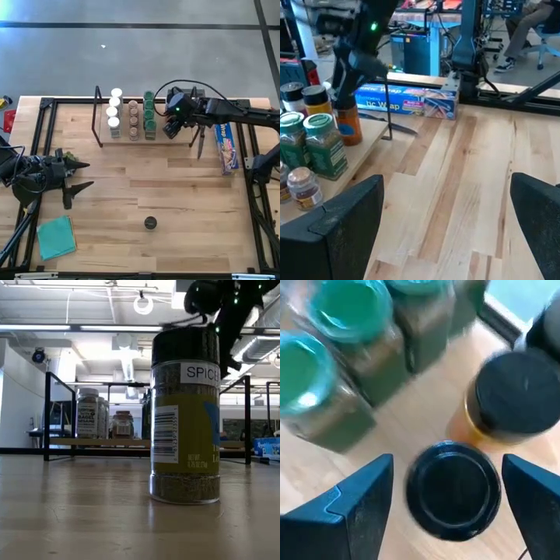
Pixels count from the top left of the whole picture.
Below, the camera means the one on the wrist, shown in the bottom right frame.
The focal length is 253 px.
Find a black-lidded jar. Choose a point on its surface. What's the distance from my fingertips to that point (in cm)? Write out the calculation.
Where the fingertips would meet: at (449, 463), depth ≈ 10.9 cm
Black-lidded jar: at (453, 489), depth ≈ 11.2 cm
Ahead = object depth - fingertip depth = 11.2 - 10.9 = 0.3 cm
Right of the fingertips ≈ 0.2 cm
Down from the fingertips ≈ 1.2 cm
Total distance = sqrt(ahead^2 + right^2 + down^2) = sqrt(0.3^2 + 0.2^2 + 1.2^2) = 1.3 cm
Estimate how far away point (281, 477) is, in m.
0.252
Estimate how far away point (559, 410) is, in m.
0.113
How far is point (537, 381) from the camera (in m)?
0.117
